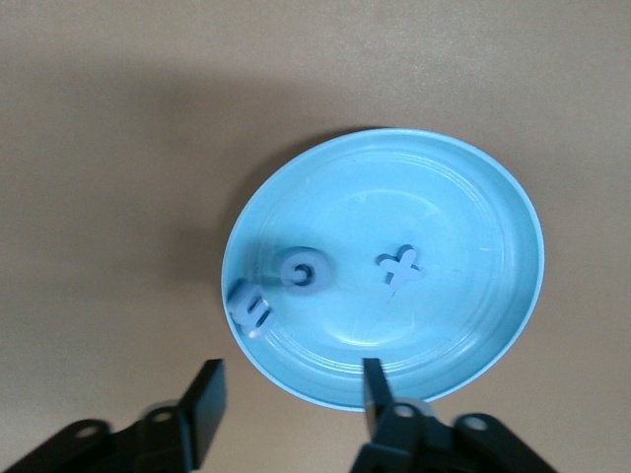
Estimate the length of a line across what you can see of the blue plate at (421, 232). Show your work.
True size ≈ 19.2 cm
Edge pixels: (222, 288), (542, 247)
Size in pixels = √((542 − 222)² + (288 − 247)²) = 323 px
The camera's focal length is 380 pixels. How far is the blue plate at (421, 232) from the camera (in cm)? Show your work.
Distance = focal length × true size / size in pixels = 380 × 19.2 / 323 = 22.6 cm
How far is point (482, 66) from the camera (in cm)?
20.9
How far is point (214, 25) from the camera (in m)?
0.196
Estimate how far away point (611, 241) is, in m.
0.254
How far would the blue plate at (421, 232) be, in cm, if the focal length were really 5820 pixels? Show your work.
Distance = focal length × true size / size in pixels = 5820 × 19.2 / 323 = 346.0 cm
